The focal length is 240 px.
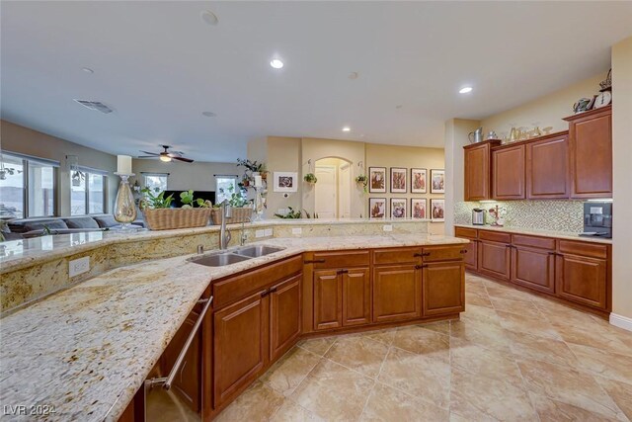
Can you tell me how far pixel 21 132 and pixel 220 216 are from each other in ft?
19.4

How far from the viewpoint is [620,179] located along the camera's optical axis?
241 cm

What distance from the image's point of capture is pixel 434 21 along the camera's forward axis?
6.84ft

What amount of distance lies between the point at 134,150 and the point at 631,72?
975 centimetres

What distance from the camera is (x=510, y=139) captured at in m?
3.99

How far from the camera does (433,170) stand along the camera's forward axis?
6680mm

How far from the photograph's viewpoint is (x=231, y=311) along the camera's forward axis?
4.87 ft

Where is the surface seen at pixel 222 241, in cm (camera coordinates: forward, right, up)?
(204, -80, -26)

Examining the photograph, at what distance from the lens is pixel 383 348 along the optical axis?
83.4 inches

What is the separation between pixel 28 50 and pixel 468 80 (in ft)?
16.3

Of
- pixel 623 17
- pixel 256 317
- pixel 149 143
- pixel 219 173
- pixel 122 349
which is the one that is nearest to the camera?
pixel 122 349

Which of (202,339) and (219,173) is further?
(219,173)

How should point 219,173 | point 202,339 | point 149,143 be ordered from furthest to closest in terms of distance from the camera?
1. point 219,173
2. point 149,143
3. point 202,339

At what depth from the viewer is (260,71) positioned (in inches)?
113

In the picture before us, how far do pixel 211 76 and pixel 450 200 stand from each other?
4.37 metres

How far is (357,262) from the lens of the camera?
2.27 metres

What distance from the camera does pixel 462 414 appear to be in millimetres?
1452

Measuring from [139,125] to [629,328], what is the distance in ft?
25.2

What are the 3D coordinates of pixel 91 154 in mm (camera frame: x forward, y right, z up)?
(6836, -6452, 1617)

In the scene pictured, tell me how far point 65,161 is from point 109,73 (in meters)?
4.89

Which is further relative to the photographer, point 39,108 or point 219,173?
point 219,173

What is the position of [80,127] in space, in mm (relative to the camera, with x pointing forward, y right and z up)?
(5008, -4955, 1745)

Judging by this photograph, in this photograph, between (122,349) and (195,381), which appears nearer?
(122,349)
